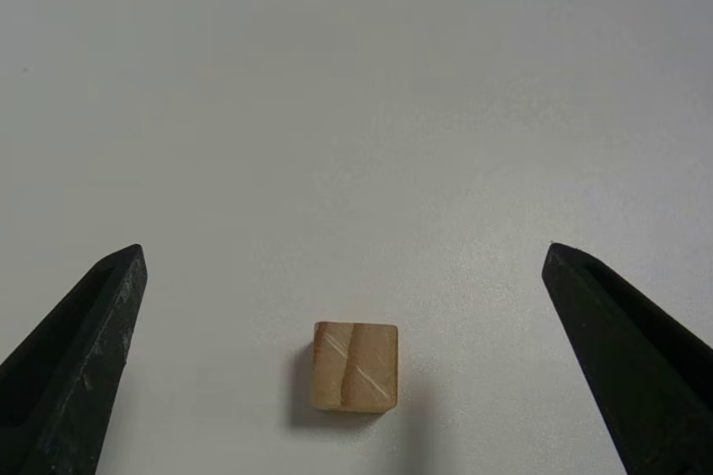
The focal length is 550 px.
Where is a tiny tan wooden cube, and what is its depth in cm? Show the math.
Position in the image: (354, 352)
Opposite edges: (353, 411), (357, 323)
Size in pixels = √((357 − 353)² + (411 − 323)²) = 88 px
Actual size ≈ 2.5 cm
Depth = focal length × actual size / size in pixels = 550 × 2.5 / 88 = 15.6 cm
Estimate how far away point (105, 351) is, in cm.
9.5
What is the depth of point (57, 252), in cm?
20.3
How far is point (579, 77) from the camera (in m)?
0.214
